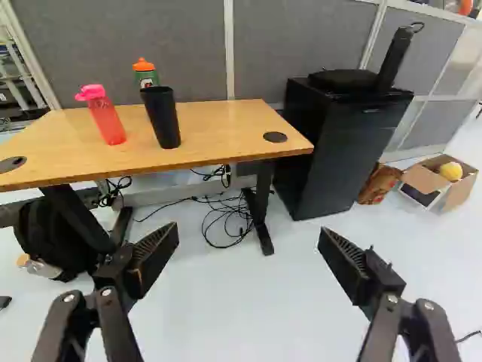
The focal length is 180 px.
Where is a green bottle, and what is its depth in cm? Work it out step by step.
Pixel: (146, 73)
Endpoints: (135, 76), (155, 69)
Size in pixels = sqrt((155 - 135)^2 + (76 - 69)^2) = 21 px
Real size: about 7.4 cm
Depth = focal length * real size / size in pixels = 180 * 7.4 / 21 = 63.4 cm
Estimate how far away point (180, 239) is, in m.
1.120
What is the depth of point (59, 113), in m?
0.818
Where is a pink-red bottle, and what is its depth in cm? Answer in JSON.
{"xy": [101, 107], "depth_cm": 52.9}
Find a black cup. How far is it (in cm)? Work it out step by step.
Pixel: (158, 98)
Endpoints: (150, 119), (176, 114)
Size in pixels = sqrt((176 - 150)^2 + (119 - 114)^2) = 26 px
Real size: about 7.7 cm
Depth = focal length * real size / size in pixels = 180 * 7.7 / 26 = 53.3 cm
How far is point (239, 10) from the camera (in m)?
0.823
